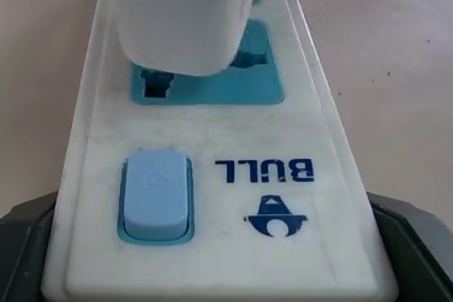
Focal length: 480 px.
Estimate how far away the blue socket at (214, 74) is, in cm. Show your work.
Actual span ≈ 3.6 cm
Edge pixels: (131, 95), (275, 59)
Apparent span = sqrt((275 - 131)^2 + (95 - 59)^2) = 148 px
Distance from the camera = focal length * actual span / apparent span = 480 * 3.6 / 148 = 11.7 cm
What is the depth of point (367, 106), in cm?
15.9
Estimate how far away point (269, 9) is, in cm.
13.3
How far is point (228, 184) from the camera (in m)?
0.091
